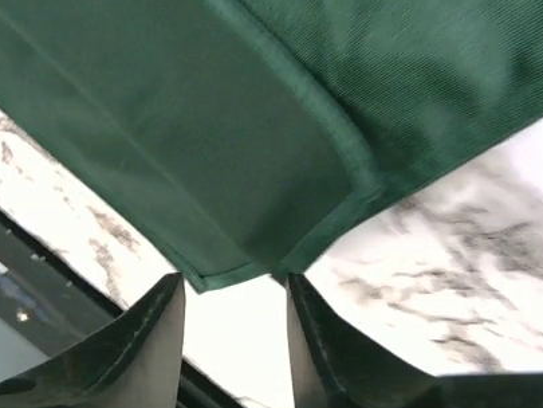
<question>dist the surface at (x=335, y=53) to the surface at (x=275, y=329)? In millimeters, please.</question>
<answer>141 mm.</answer>
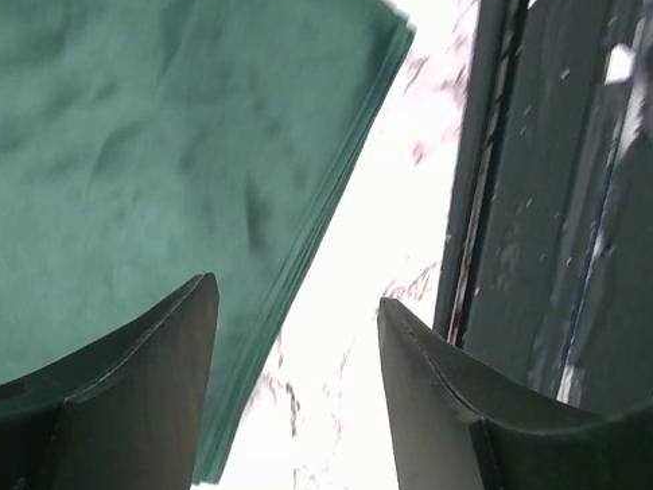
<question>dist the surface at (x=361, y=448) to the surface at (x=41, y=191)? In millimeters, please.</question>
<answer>200 mm.</answer>
